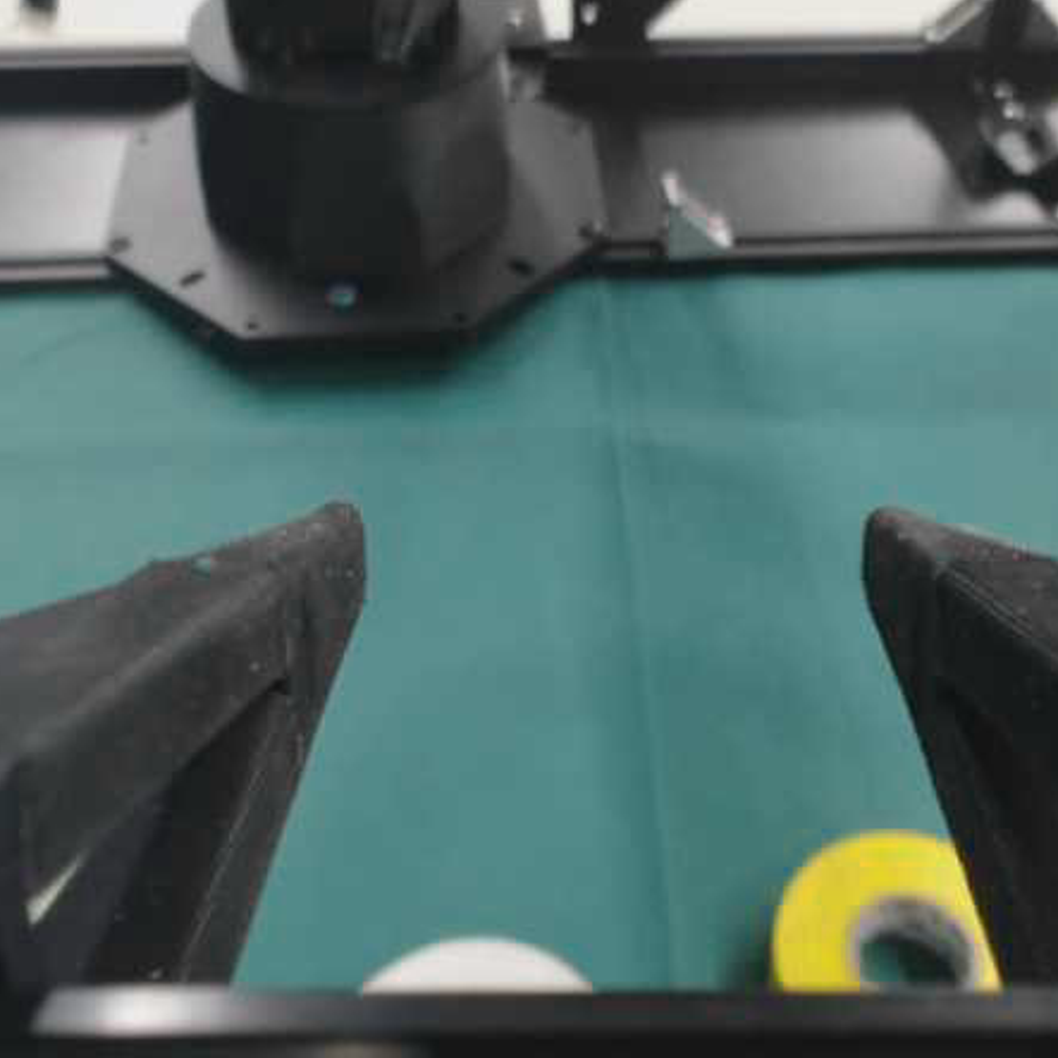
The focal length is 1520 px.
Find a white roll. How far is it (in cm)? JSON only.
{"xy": [478, 966], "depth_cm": 40.1}
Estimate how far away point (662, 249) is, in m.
0.651
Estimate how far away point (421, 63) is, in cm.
58.7
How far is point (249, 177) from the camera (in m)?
0.592
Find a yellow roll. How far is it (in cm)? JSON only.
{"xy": [884, 920], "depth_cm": 42.7}
